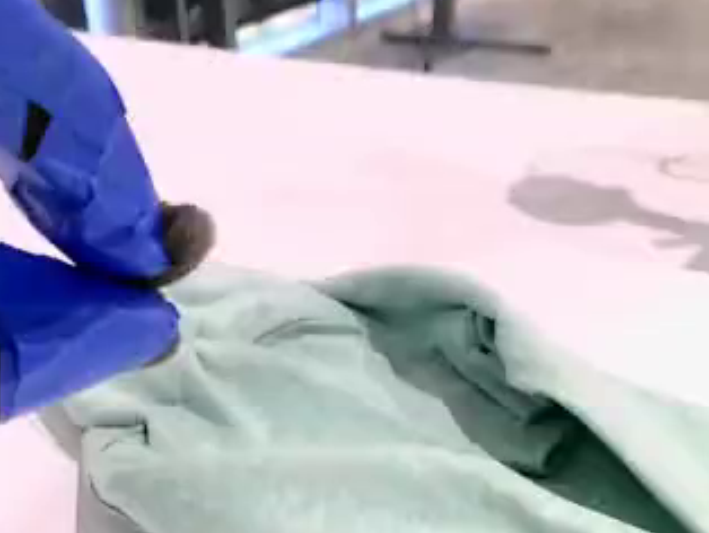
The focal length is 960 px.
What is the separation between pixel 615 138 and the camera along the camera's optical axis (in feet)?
1.405

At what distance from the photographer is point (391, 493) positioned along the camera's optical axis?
7.55 inches

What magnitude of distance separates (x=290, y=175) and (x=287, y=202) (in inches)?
1.22

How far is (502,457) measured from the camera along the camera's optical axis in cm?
22.7

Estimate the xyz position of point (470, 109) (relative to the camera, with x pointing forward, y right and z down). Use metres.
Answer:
(0.484, 0.055, -0.083)

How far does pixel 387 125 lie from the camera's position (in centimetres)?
47.7

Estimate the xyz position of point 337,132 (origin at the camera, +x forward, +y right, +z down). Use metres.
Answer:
(0.476, -0.009, -0.071)

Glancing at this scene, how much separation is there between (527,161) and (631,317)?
14.1 cm

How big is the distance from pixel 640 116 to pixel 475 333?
9.51 inches

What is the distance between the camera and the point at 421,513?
0.190 metres

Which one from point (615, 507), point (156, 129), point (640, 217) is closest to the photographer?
point (615, 507)

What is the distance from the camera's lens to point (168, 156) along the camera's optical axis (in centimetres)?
47.0

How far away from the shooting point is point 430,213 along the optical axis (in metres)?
0.377

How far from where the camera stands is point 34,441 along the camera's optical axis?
0.255 meters

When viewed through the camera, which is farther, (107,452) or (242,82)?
(242,82)

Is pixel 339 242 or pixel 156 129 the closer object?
pixel 339 242

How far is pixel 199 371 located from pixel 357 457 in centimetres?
6.9

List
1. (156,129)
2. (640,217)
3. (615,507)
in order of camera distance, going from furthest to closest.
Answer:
(156,129) > (640,217) > (615,507)

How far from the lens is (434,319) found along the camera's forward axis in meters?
0.263

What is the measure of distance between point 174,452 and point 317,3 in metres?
2.961

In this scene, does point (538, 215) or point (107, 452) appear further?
point (538, 215)

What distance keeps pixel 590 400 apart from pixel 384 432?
0.157 feet

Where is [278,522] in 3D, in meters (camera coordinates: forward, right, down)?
(0.187, -0.015, 0.056)
